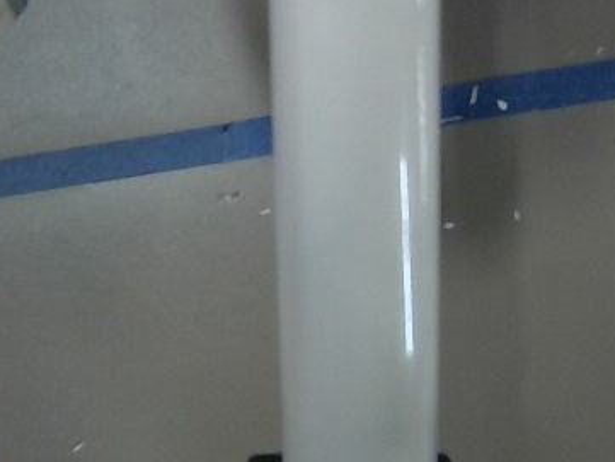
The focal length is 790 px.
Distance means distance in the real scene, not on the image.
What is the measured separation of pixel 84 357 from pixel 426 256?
0.443 ft

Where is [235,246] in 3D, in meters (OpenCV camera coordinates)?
(-0.018, 0.004, 0.199)

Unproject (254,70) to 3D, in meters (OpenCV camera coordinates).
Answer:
(-0.012, -0.035, 0.174)

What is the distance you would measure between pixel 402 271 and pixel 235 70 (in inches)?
3.21

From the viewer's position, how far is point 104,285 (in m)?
0.204

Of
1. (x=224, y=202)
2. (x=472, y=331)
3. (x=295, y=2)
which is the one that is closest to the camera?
(x=295, y=2)

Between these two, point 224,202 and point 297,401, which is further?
point 224,202

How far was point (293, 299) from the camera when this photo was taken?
11.3 centimetres

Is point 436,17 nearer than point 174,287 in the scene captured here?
Yes

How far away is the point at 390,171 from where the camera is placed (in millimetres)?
106

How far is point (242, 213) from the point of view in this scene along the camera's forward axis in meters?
0.194

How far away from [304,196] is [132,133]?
8.4 cm

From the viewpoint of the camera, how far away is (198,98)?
0.177 metres

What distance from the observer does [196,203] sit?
0.191 metres

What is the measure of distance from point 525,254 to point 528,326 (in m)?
0.024

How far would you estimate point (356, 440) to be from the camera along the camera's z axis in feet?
0.380

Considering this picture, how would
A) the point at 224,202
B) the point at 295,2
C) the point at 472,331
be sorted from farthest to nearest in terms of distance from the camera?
1. the point at 472,331
2. the point at 224,202
3. the point at 295,2

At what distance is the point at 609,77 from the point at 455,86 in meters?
0.034

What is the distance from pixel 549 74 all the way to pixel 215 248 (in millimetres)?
89

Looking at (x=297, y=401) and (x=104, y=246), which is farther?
(x=104, y=246)

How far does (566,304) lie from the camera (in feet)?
0.696

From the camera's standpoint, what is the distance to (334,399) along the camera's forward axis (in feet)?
0.375

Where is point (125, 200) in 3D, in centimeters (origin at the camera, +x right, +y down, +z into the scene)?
(-4.4, -0.7, 19.0)
